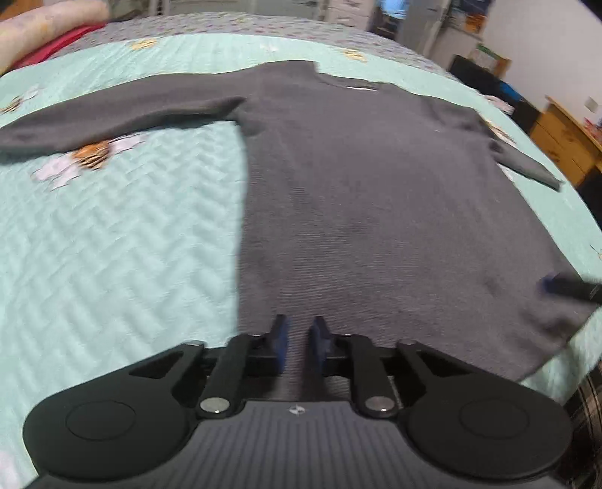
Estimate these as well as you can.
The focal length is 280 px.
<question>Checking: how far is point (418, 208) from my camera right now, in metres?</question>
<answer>0.231</answer>
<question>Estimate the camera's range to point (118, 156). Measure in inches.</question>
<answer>8.7</answer>
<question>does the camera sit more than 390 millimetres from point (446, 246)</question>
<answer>no</answer>
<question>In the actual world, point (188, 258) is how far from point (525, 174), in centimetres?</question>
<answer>57.8</answer>
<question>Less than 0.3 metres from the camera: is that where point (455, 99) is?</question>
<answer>no</answer>
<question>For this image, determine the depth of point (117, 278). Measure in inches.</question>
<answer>6.1</answer>
